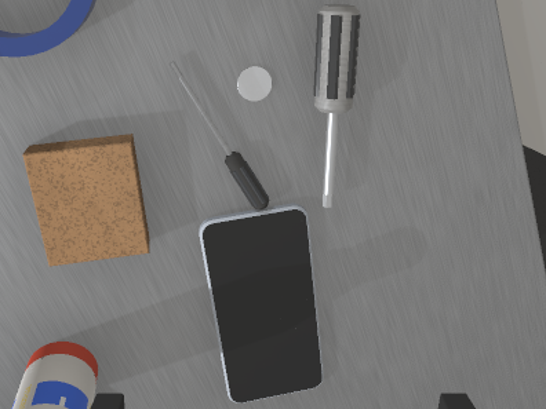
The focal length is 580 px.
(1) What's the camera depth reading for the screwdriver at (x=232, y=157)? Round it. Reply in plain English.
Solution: The camera is separated from the screwdriver at (x=232, y=157) by 38 centimeters.
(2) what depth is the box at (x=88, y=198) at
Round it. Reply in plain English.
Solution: The distance between the camera and the box at (x=88, y=198) comes out to 36 centimeters.
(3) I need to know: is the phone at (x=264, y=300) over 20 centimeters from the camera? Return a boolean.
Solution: true
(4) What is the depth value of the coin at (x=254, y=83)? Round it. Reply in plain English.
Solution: Looking through the camera, the coin at (x=254, y=83) is about 37 centimeters away.
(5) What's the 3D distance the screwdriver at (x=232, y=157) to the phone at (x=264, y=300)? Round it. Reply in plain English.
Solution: In the real scene, the screwdriver at (x=232, y=157) and the phone at (x=264, y=300) are separated by 11 centimeters, point to point.
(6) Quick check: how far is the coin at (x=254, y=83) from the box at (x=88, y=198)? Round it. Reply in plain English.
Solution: The distance separating the coin at (x=254, y=83) and the box at (x=88, y=198) is roughly 13 centimeters.
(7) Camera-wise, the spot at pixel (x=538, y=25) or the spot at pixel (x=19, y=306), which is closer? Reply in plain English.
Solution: Of the spot at pixel (x=538, y=25) and the spot at pixel (x=19, y=306), the lower depth value goes to the spot at pixel (x=19, y=306).
